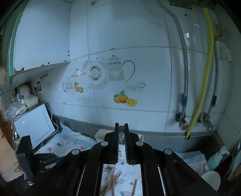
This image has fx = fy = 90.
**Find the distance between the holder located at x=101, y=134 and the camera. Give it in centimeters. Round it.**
40

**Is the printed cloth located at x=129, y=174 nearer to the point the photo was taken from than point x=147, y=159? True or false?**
false

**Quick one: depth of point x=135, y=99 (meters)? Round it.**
0.37

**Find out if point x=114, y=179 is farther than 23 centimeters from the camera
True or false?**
true

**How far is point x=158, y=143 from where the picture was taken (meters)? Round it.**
0.38

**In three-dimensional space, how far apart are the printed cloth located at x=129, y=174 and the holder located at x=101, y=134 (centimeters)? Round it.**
23

